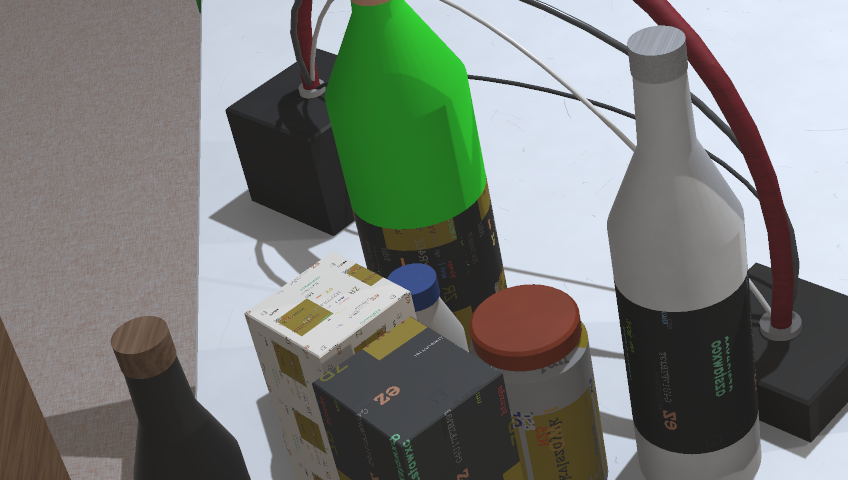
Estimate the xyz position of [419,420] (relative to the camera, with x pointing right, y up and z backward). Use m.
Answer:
(-0.002, -0.088, -0.778)

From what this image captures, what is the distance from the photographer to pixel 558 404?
922 millimetres

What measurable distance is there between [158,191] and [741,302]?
6.280 feet

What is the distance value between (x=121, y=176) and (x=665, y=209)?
201.7cm

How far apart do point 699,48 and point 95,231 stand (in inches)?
72.76

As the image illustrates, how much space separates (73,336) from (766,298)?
5.124 ft

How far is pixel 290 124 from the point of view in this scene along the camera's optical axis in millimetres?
1226

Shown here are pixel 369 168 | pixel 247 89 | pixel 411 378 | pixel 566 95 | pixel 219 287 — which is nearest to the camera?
pixel 411 378

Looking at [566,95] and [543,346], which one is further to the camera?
[566,95]

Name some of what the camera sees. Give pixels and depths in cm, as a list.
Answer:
- jar [544, 380]: 90.8 cm

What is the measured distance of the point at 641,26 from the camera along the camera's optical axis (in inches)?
56.57

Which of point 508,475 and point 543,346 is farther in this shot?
point 543,346

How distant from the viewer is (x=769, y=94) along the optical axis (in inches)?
51.64

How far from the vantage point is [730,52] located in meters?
1.38

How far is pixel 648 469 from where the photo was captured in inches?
38.56

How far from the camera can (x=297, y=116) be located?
1234mm

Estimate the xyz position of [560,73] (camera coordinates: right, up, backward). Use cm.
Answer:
(11.9, 14.6, -139.7)

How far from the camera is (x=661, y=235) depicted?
2.818 feet
